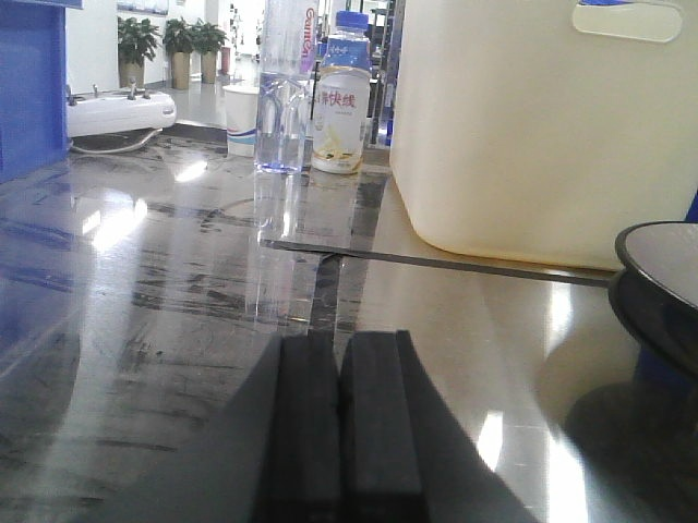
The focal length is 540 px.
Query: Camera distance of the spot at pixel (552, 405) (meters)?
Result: Around 0.286 m.
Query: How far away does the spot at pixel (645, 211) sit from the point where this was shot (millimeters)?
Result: Depth: 442 mm.
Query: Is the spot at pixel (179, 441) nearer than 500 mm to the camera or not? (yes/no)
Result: Yes
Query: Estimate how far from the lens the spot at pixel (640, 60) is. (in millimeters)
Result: It's about 395 mm away.
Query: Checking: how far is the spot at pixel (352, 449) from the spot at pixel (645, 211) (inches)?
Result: Roughly 17.5 in.
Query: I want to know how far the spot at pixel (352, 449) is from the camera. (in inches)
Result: It's 3.1 in away.
